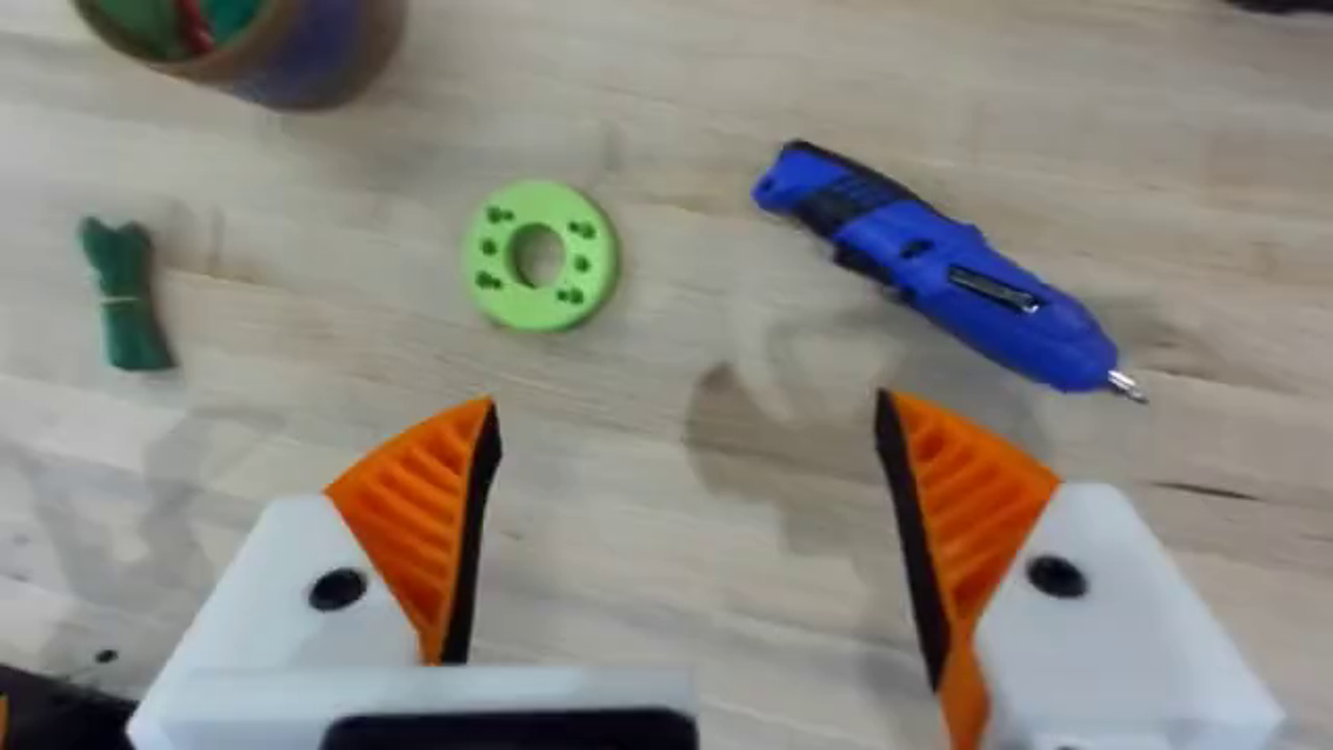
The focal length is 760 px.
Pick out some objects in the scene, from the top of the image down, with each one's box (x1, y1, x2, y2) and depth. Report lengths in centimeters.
1. blue and brown cup: [73, 0, 406, 110], 41.4 cm
2. blue utility knife: [754, 142, 1148, 402], 39.1 cm
3. green plastic ring: [462, 181, 619, 331], 43.9 cm
4. green rubber-banded bundle: [79, 219, 175, 371], 48.8 cm

